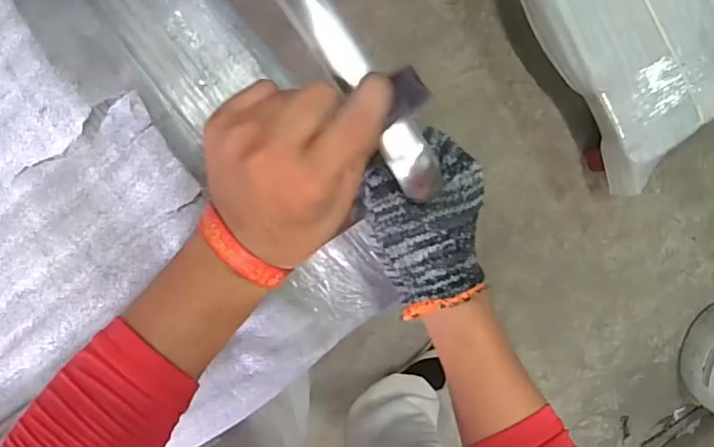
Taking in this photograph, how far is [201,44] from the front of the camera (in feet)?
1.222

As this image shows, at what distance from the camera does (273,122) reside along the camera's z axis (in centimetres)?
26.3

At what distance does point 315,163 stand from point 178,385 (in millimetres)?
144

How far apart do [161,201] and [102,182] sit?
5.1cm

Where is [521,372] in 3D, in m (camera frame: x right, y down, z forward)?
(0.111, 0.097, 0.348)

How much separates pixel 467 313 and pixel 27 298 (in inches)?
13.31

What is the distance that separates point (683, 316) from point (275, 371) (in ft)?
4.390

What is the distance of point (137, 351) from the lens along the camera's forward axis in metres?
0.276

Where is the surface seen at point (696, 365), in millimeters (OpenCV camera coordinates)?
(919, 361, 1239)

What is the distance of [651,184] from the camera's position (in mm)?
1220

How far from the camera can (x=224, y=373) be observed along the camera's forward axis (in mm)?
418

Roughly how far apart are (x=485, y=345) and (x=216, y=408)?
0.227 meters

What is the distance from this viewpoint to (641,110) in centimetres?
99.7

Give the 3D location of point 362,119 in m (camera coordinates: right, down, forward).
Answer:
(0.003, -0.047, 0.248)

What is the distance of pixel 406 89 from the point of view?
0.265m

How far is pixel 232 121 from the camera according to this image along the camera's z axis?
0.907 feet

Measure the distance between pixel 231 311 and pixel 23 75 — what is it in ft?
0.769

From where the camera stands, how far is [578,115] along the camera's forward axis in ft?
3.697
